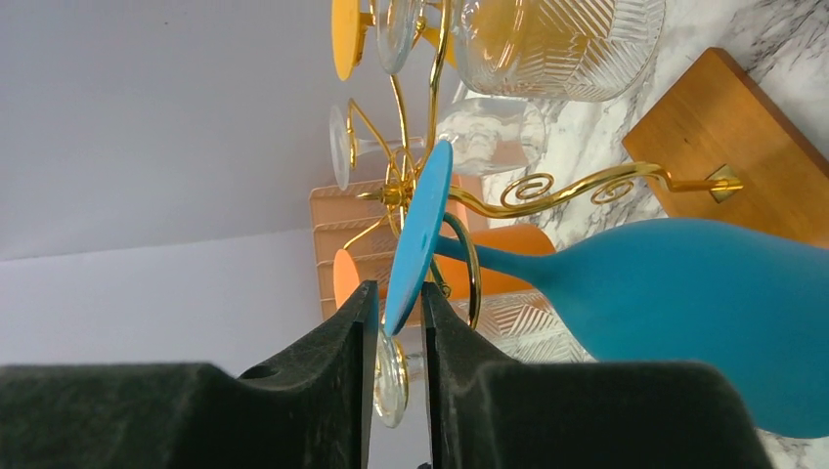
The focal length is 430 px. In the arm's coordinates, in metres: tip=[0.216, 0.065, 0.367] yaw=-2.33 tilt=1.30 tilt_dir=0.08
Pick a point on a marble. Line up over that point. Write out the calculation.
Marble: pixel (769, 31)
Spot straight below the gripper: (517, 276)
Offset right in the picture ≈ -0.106 m (measured in the arm's xy plane; from this camera angle, the point appears right of the landing spot)
Offset up in the picture ≈ 0.146 m
Picture right, in the arm's axes = (cos(yaw), sin(yaw)) = (cos(-2.33), sin(-2.33)) = (-0.688, -0.725)
Picture up, in the arm's axes = (-sin(yaw), cos(yaw)) = (0.725, -0.688)
Move = offset right · picture right + offset up · picture up = -0.106 · (-0.688, -0.725) + 0.146 · (0.725, -0.688) = (0.179, -0.024) m
New position = tip + move = (0.216, 0.065) + (0.179, -0.024) = (0.395, 0.041) m
Length of the move = √(0.179² + (-0.024)²) = 0.181 m
Lined up to begin with (within 0.02 m)? 0.181 ≥ 0.02, so no
